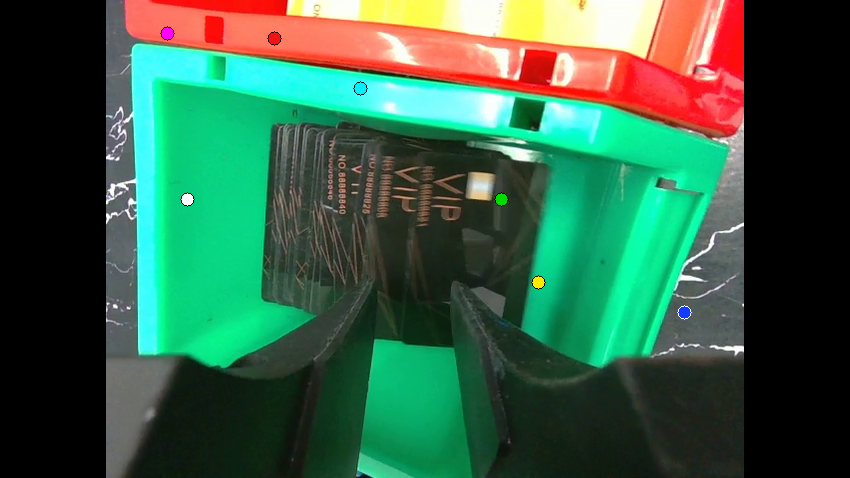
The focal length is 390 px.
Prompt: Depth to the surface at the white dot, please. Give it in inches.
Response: 5.5 inches

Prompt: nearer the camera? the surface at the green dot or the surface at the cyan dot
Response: the surface at the cyan dot

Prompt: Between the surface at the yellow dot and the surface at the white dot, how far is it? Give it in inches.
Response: 5.6 inches

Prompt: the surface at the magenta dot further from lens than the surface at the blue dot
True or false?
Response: false

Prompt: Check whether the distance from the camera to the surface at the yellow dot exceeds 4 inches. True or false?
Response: true

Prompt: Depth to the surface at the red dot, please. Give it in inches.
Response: 4.0 inches

